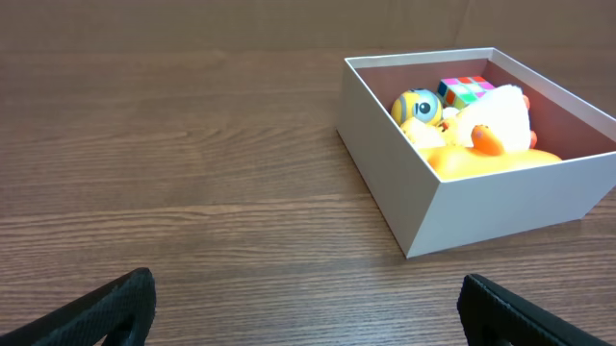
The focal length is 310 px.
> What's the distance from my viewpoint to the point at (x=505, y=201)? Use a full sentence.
Measured from the camera, the point at (x=505, y=201) is 9.0 inches away.
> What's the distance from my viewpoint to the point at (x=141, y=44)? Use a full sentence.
Measured from the camera, the point at (x=141, y=44) is 21.3 inches away.
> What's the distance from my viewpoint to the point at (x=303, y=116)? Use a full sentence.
Measured from the camera, the point at (x=303, y=116) is 16.2 inches away.
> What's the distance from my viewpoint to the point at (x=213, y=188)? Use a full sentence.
Measured from the camera, the point at (x=213, y=188) is 12.2 inches away.
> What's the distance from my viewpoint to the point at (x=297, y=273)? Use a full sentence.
Measured from the camera, the point at (x=297, y=273) is 9.6 inches away.
